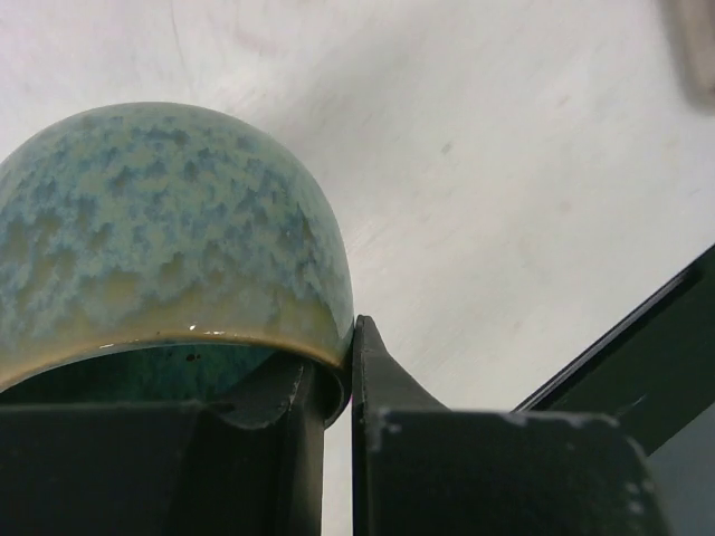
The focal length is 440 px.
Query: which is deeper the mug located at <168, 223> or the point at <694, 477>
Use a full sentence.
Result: Of the pair the mug located at <168, 223> and the point at <694, 477>, the one farther out is the point at <694, 477>.
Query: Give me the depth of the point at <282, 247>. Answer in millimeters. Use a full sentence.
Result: Relative to the camera, the point at <282, 247> sits at a depth of 100 millimeters.
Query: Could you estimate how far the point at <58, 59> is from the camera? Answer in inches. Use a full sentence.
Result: The camera is separated from the point at <58, 59> by 9.7 inches.
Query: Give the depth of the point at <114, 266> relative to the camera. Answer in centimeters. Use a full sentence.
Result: From the viewpoint of this photo, the point at <114, 266> is 8.1 centimeters away.
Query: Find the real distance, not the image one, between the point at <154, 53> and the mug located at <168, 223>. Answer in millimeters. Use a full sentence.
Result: The mug located at <168, 223> lies at a distance from the point at <154, 53> of about 223 millimeters.
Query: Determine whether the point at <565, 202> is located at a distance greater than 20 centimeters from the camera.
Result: yes
